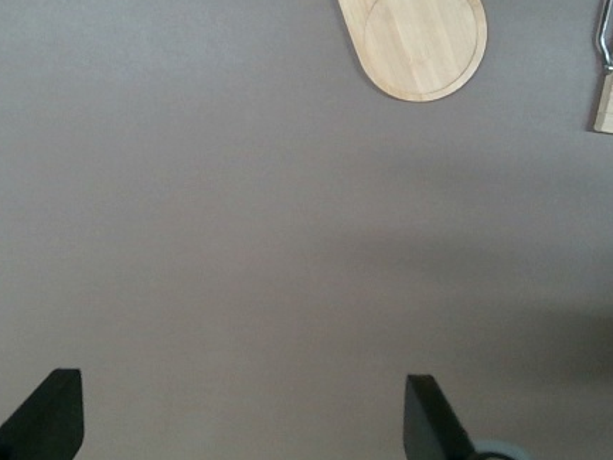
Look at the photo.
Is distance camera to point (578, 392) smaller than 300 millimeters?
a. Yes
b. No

b

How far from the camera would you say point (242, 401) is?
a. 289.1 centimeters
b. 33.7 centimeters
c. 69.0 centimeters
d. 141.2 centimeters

c

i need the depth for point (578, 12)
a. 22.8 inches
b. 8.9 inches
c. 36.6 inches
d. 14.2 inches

a

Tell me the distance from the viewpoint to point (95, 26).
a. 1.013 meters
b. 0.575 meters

b

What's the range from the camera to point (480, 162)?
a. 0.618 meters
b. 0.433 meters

a

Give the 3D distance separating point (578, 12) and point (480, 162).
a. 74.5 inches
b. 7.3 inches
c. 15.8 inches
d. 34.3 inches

b

